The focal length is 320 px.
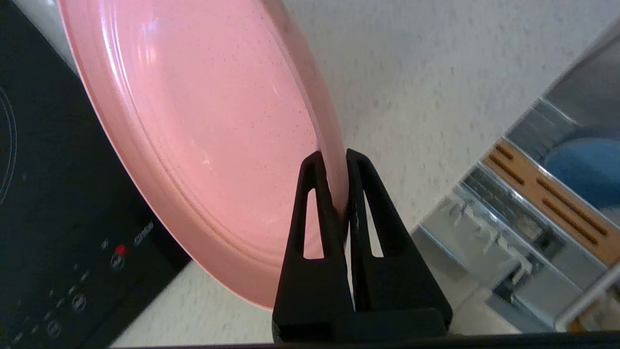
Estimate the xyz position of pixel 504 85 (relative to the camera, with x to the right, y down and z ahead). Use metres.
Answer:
(0.133, -0.063, 0.213)

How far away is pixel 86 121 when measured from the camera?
27.6 cm

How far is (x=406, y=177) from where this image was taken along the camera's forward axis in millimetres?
219

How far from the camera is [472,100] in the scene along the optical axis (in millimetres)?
216

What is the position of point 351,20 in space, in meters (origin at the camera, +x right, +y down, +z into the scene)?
(0.032, -0.122, 0.243)

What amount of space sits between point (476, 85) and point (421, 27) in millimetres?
58

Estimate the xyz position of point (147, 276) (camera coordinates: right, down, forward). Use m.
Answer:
(-0.129, 0.078, 0.249)

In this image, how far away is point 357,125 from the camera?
231mm

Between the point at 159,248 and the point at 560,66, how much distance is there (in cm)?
31.4

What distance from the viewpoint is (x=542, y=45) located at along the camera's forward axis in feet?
0.695

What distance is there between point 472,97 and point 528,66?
41mm

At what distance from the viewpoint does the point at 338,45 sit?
0.795 ft

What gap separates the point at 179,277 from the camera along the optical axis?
0.255 meters

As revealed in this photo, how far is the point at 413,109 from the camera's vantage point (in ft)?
0.736

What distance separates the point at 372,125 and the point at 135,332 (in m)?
0.256

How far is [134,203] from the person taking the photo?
25.6cm

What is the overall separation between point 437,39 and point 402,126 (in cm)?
6.9
